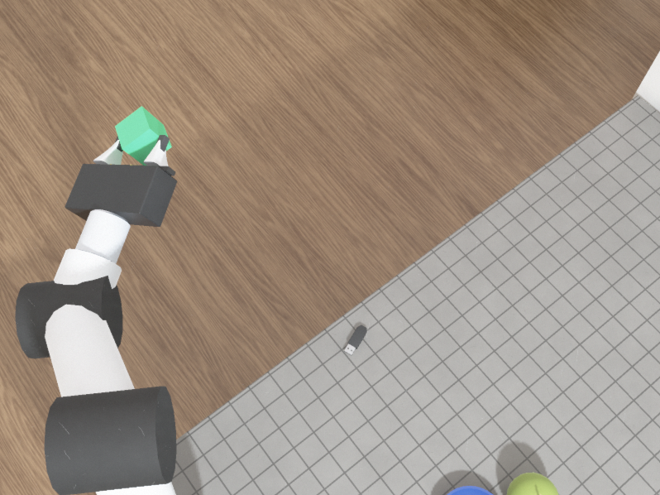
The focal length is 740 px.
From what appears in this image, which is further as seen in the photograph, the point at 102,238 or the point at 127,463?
the point at 102,238

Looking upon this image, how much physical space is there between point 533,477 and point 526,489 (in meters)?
0.020

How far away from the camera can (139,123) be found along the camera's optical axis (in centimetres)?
89.8

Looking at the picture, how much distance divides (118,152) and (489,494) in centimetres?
63.1

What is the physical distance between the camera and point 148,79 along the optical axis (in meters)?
2.194

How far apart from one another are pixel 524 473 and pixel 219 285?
113.6 cm

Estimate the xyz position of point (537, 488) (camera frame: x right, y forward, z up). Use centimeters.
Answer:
(25.1, 89.9, -29.2)

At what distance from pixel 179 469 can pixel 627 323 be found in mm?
647

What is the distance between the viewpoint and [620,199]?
1126 millimetres

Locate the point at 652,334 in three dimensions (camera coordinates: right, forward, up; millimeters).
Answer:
(450, 1037, -121)

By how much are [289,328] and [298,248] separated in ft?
0.721

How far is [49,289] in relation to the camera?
2.692 ft

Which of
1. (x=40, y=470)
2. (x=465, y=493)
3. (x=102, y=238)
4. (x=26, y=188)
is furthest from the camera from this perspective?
(x=26, y=188)

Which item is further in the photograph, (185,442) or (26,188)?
(26,188)

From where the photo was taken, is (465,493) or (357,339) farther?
(357,339)

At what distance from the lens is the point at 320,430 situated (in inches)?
38.99

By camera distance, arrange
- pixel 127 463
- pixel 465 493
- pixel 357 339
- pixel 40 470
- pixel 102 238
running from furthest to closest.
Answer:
1. pixel 40 470
2. pixel 357 339
3. pixel 465 493
4. pixel 102 238
5. pixel 127 463

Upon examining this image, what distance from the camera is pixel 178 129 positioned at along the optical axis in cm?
211.9

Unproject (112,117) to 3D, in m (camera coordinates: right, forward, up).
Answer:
(-0.628, 2.140, 0.373)

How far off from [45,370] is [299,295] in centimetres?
65.2

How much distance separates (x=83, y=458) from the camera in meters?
0.621

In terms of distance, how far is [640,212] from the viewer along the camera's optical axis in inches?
43.96

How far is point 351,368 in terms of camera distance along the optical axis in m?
1.025
